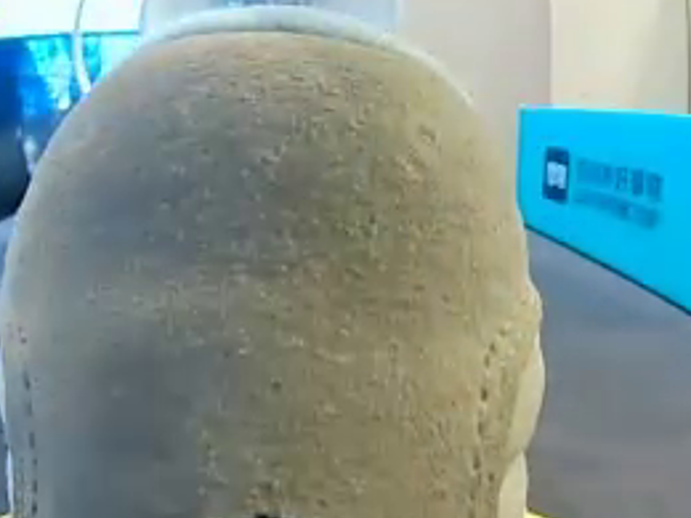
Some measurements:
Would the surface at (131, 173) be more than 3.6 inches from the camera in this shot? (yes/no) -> No.
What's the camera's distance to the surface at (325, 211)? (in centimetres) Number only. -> 6.5
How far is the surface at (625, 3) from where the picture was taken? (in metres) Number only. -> 1.720
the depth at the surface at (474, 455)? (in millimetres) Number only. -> 67
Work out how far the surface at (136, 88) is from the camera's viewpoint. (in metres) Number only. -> 0.065
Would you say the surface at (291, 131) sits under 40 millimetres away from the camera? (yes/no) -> No.
